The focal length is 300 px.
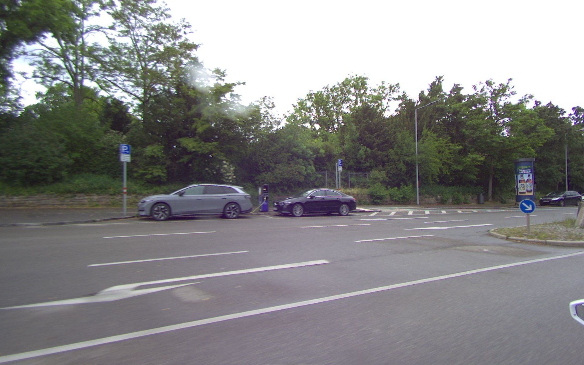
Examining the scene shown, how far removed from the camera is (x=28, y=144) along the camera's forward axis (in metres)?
15.6

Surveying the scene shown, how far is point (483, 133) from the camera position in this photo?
29.8 meters

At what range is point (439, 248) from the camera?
7.01 meters

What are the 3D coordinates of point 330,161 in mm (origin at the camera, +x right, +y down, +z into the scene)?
(3219, -1982, 26851)

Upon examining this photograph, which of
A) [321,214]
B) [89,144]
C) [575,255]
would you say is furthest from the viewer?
[89,144]

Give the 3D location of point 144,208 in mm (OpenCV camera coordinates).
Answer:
(-6059, 909, 12112)

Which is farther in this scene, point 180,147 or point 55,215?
point 180,147

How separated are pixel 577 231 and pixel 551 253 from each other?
3.22m

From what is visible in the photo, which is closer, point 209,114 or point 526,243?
point 526,243

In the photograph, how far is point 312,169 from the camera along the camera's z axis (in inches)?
1047

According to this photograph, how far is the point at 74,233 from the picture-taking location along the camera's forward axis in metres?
8.43

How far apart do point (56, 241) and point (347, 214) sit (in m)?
11.9

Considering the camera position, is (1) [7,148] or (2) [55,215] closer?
(2) [55,215]

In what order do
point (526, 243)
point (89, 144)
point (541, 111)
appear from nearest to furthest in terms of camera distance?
point (526, 243) → point (89, 144) → point (541, 111)

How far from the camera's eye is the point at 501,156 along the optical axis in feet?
101

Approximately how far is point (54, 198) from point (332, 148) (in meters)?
19.7

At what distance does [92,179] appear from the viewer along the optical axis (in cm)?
1736

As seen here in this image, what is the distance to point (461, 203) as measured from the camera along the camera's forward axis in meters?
25.2

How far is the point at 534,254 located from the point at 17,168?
21447 millimetres

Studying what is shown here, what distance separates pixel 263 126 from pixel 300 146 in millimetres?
3358

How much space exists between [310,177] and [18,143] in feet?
58.9

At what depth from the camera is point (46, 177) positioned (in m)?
16.8

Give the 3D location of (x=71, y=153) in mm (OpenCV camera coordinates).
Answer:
(-13121, -1753, 17642)
